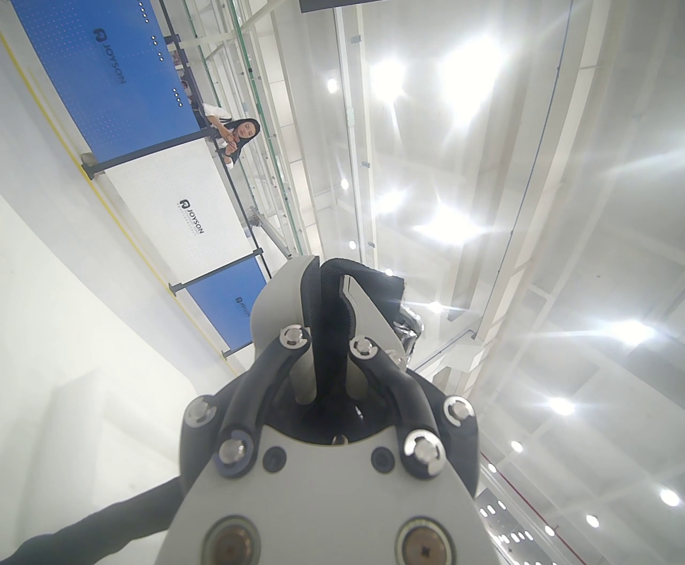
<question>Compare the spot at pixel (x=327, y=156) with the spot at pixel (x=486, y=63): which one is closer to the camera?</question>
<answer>spot at pixel (x=486, y=63)</answer>
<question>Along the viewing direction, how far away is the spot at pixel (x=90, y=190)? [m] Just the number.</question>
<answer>2.09</answer>
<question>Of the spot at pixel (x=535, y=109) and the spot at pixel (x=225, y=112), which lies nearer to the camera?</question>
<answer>spot at pixel (x=225, y=112)</answer>
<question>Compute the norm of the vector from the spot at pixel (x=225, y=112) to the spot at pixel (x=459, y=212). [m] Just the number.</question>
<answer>3.80</answer>
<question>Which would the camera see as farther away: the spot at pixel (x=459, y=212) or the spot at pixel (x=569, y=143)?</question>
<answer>spot at pixel (x=459, y=212)</answer>
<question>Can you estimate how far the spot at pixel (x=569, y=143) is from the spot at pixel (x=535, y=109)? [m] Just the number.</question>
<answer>0.55</answer>
